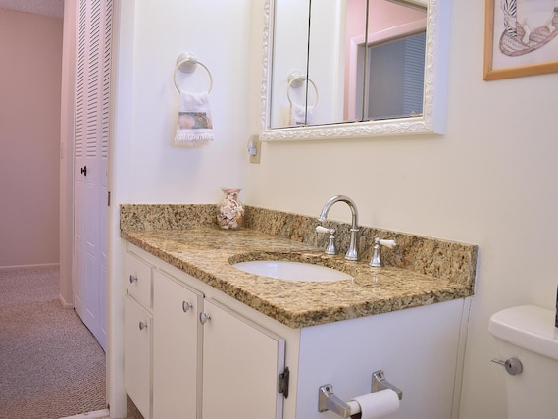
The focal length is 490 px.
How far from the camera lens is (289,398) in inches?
37.5

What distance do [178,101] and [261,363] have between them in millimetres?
1259

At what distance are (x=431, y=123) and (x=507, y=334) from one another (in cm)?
58

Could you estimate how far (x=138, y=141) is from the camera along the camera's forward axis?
1.93 m

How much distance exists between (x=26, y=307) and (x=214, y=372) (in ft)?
8.86

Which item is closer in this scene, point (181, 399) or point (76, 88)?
point (181, 399)

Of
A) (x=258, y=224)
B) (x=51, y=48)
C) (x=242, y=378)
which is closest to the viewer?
(x=242, y=378)

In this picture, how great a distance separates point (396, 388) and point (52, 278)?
3.93 m

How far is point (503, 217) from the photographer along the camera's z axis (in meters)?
1.15

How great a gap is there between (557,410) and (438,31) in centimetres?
93

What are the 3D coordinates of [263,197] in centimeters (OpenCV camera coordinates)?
(-7, -5, 204)

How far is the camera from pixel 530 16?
3.56 ft

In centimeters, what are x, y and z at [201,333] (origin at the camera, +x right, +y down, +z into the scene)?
(-21, 33, 131)

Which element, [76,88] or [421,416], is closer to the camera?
[421,416]

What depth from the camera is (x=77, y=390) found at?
220 cm

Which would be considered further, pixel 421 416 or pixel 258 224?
pixel 258 224

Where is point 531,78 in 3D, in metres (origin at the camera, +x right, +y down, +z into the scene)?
(0.57, -0.29, 1.09)

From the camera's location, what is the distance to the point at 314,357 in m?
0.96

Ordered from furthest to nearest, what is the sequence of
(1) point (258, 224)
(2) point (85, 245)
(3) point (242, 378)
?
1. (2) point (85, 245)
2. (1) point (258, 224)
3. (3) point (242, 378)

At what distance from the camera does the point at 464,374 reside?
1232mm

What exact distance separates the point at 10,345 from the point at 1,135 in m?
2.46

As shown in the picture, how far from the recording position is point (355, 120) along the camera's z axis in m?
1.55

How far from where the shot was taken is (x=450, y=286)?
118 cm
